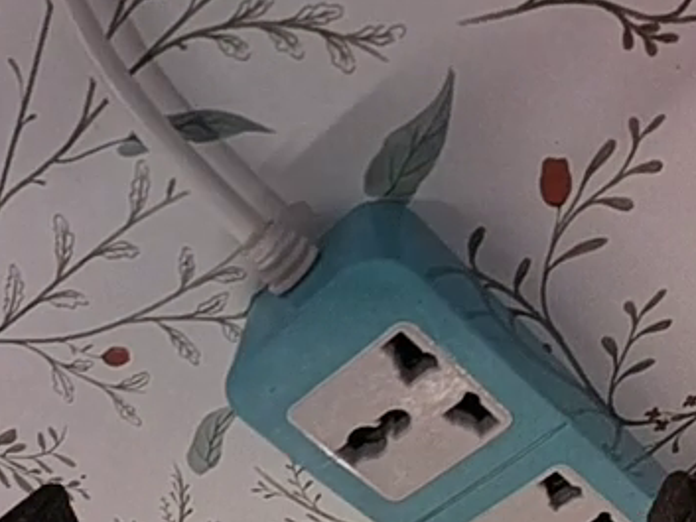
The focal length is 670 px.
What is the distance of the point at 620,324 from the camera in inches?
6.17

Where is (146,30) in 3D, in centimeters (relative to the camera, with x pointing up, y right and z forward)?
(4.9, -4.4, 13.5)

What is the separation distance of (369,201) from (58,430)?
0.11m

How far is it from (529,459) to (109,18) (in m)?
0.13

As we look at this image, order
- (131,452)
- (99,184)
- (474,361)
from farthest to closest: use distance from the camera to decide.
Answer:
(131,452) → (99,184) → (474,361)

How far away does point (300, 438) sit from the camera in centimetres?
13.6

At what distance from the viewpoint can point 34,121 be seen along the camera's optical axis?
14.5 centimetres

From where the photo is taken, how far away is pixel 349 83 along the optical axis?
0.14 meters

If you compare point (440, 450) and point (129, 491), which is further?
point (129, 491)

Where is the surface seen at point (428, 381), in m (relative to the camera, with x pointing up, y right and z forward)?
(-0.023, 0.016, 0.130)

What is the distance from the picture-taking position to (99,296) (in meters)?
0.16

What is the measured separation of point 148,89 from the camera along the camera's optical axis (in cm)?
14.1

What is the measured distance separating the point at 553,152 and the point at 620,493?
79 millimetres

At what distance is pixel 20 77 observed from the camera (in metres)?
0.14

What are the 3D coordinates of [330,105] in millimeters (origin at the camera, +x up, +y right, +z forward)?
(33, -4, 140)

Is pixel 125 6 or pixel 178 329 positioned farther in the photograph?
pixel 178 329

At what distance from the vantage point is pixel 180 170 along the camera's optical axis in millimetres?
146

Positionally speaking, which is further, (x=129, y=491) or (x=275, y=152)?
(x=129, y=491)

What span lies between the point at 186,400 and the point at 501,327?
8.5 centimetres

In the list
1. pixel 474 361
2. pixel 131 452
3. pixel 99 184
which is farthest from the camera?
pixel 131 452

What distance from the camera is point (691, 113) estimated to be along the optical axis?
0.14 m

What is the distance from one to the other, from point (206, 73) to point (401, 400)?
3.12 inches
